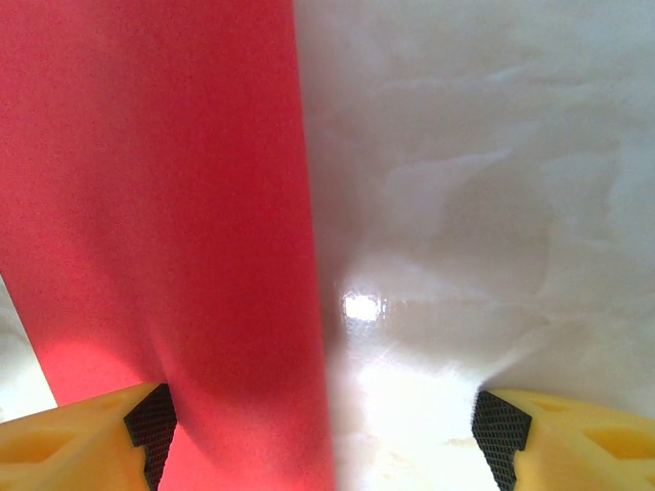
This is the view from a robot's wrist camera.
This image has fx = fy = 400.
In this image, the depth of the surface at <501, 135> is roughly 2.6 inches.
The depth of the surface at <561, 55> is 2.4 inches.
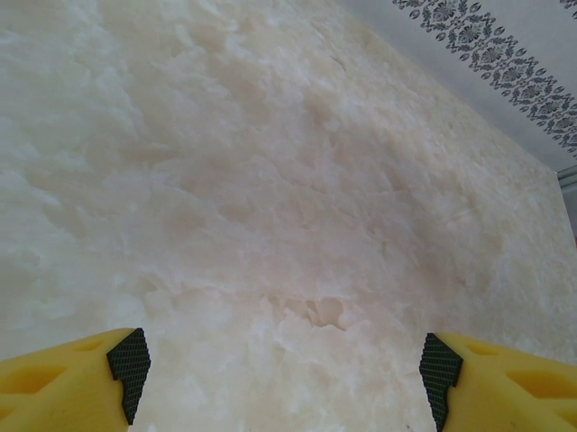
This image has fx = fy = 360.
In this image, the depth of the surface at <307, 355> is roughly 11.0 inches.
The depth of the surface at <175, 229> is 10.1 inches.
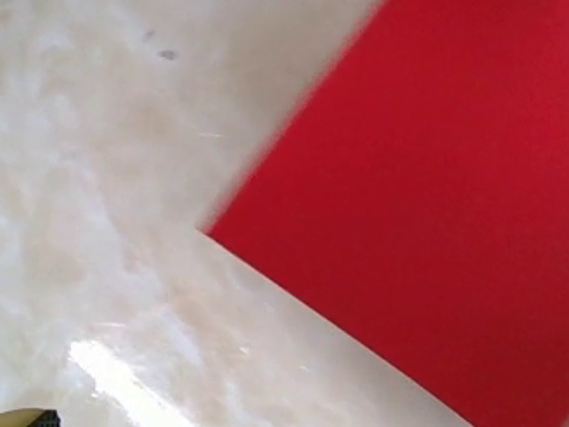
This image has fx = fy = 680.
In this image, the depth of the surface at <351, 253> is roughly 5.2 inches.
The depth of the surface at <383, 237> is 5.2 inches.
